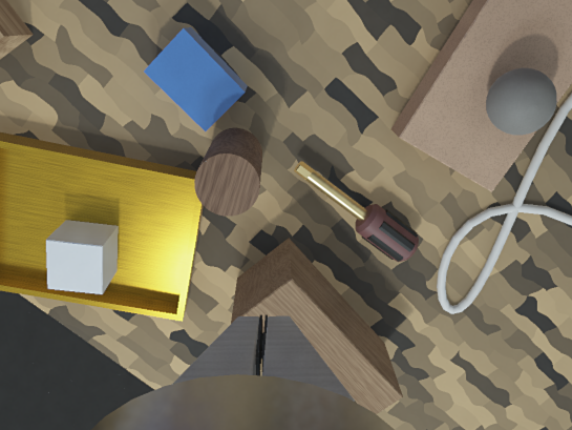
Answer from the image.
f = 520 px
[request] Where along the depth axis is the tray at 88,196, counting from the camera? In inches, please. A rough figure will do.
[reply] Close to 15 inches.
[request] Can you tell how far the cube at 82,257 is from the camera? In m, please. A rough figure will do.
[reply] 0.35 meters.
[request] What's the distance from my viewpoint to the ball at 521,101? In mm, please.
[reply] 298 millimeters.
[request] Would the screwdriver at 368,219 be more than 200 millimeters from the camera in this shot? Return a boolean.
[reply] true
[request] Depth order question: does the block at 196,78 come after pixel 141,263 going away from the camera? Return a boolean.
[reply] false
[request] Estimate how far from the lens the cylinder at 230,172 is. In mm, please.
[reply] Maybe 299 millimeters.
